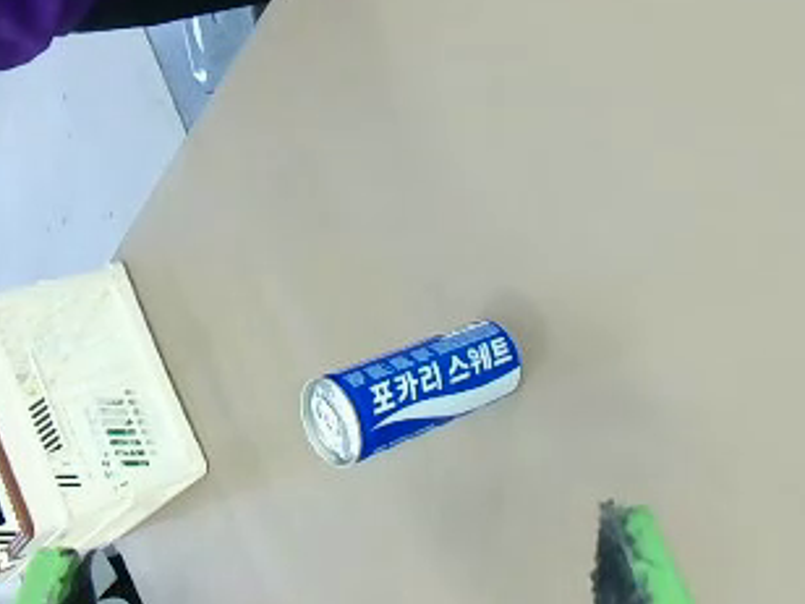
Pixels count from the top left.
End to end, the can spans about 14.0 centimetres.
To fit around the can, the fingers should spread 4.7 centimetres.
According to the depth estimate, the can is 52.1 centimetres from the camera.
